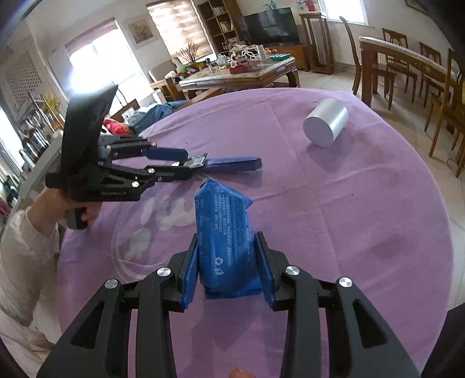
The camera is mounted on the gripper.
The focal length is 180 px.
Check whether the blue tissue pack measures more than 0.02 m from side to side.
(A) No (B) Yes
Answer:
B
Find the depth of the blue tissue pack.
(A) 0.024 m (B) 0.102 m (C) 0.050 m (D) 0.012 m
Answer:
B
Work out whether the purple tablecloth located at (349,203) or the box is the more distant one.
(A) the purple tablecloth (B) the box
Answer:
B
